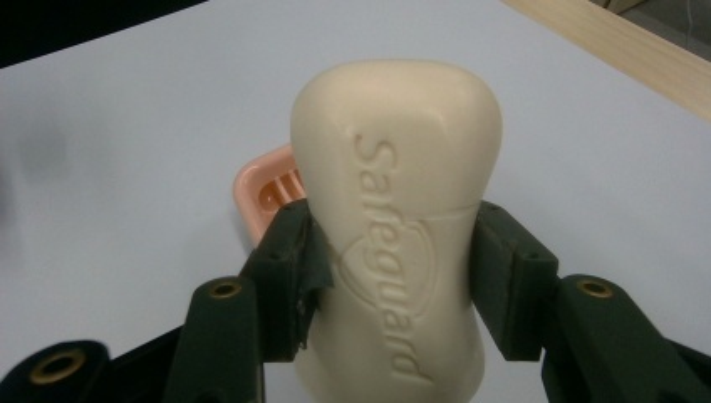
Check: the cream soap bar nearer than 10 cm to camera? (Y/N)

Y

How far back from the lens is the can (cm)?

I don't see the can anywhere in the frame.

